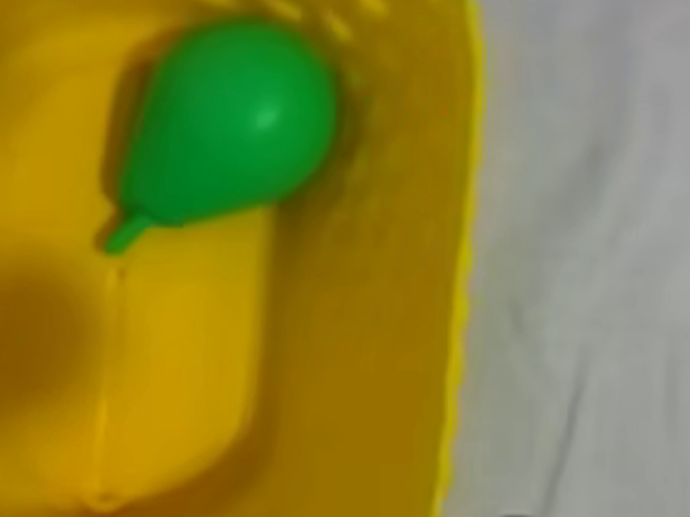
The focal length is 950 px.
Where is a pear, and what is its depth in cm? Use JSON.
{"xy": [233, 118], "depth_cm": 29.1}
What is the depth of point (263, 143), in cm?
29.5
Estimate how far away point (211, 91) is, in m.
0.289
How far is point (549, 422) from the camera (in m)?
0.373
